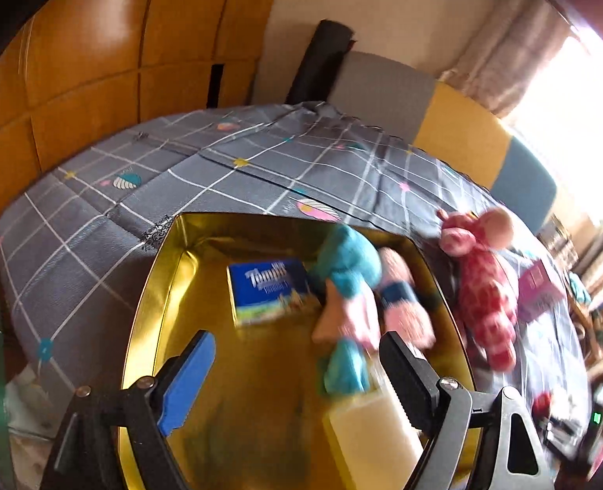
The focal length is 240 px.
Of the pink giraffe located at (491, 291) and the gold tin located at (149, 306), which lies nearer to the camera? The closer one is the gold tin.
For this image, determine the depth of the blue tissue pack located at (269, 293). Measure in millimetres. Roughly 199 millimeters from the viewpoint.
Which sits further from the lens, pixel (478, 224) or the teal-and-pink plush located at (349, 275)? I'd go with pixel (478, 224).
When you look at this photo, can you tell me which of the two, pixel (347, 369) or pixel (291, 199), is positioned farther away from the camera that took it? pixel (291, 199)
